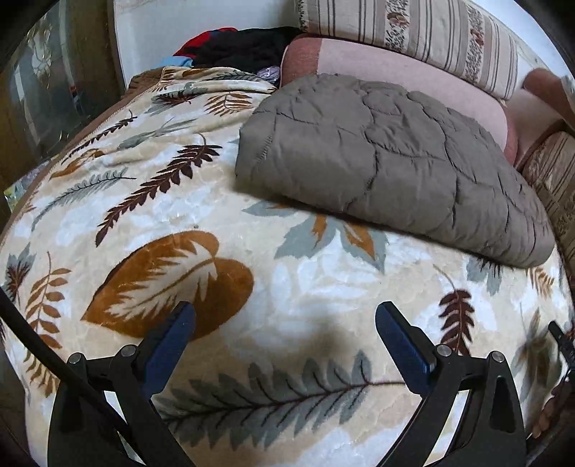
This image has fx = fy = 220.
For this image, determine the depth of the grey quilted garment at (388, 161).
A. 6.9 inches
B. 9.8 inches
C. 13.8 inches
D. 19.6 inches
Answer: A.
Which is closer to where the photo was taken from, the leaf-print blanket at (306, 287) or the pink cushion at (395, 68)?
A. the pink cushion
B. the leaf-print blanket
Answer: B.
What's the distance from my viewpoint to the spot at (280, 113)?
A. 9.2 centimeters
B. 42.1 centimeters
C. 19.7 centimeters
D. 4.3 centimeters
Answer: C.
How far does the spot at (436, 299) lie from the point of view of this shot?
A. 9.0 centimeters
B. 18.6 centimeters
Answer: B.
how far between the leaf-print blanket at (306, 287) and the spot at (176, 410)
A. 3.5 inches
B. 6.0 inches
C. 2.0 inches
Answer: B.
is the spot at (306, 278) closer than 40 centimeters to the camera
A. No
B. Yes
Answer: B.
